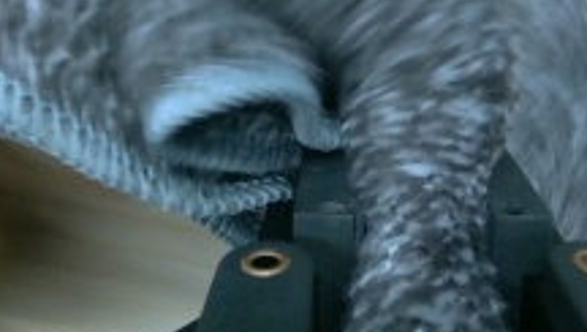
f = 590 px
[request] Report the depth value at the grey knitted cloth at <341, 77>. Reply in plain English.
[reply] It's roughly 8.9 centimeters from the lens.
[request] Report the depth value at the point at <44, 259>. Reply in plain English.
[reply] It's roughly 14.3 centimeters from the lens.
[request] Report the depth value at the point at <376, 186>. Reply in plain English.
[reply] It's roughly 7.9 centimeters from the lens.
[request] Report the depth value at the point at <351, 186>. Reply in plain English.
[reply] It's roughly 8.3 centimeters from the lens.
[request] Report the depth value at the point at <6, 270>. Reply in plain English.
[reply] It's roughly 14.3 centimeters from the lens.
